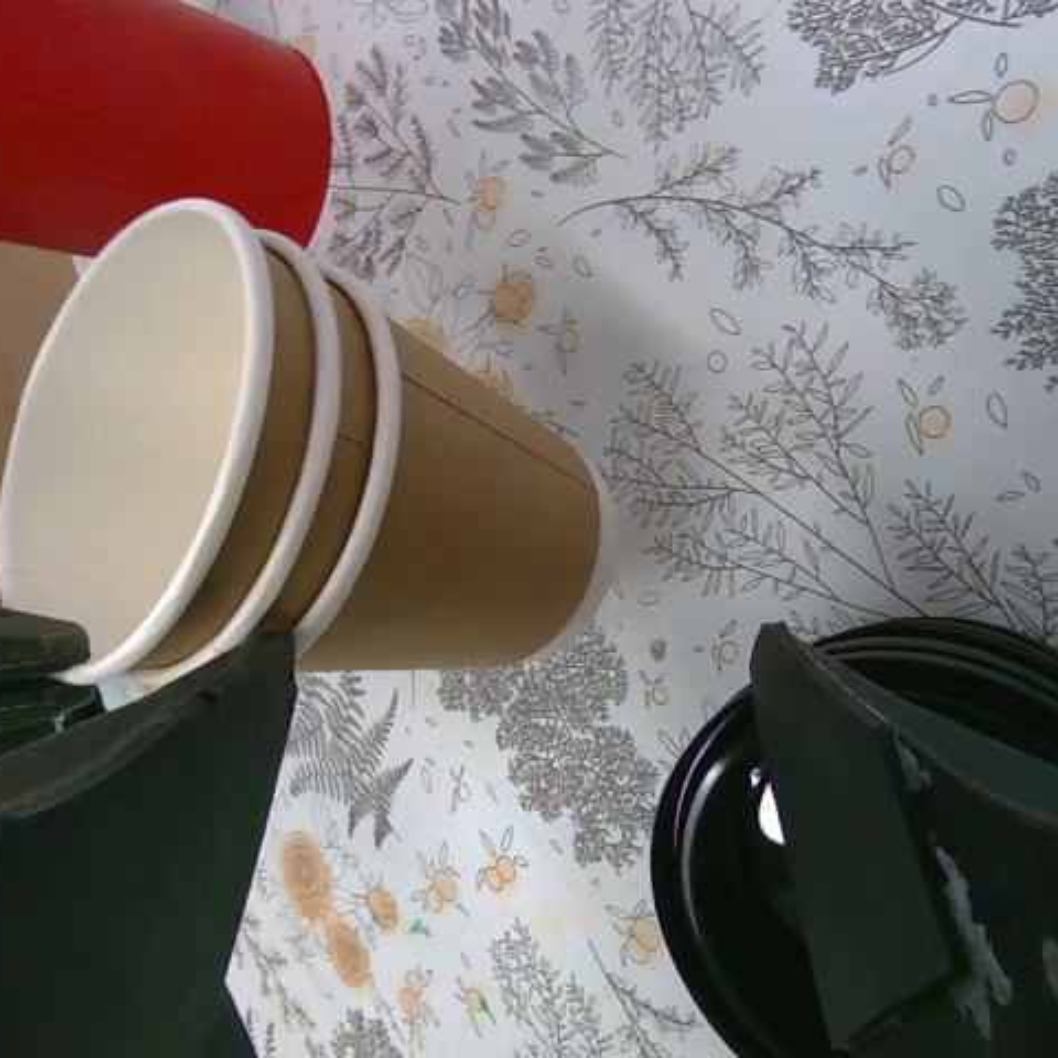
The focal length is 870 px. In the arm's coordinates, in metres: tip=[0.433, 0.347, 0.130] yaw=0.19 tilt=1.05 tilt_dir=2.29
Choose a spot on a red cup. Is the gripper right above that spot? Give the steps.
Red cup: pixel (38, 122)
Spot straight below the gripper: (802, 603)
Error right in the picture ~ -0.210 m
Error up in the picture ~ 0.152 m
Picture right, in the arm's axes = (cos(yaw), sin(yaw)) = (cos(0.19), sin(0.19)) = (0.982, 0.189)
Picture up, in the arm's axes = (-sin(yaw), cos(yaw)) = (-0.189, 0.982)
Move = error right * picture right + error up * picture up = -0.210 * (0.982, 0.189) + 0.152 * (-0.189, 0.982) = (-0.235, 0.110) m
Target = tip + move = (0.433, 0.347) + (-0.235, 0.110) = (0.198, 0.457) m
Length of the move = sqrt((-0.235)**2 + 0.110**2) = 0.259 m
Lined up (within 0.02 m)? 0.259 >= 0.02, so no
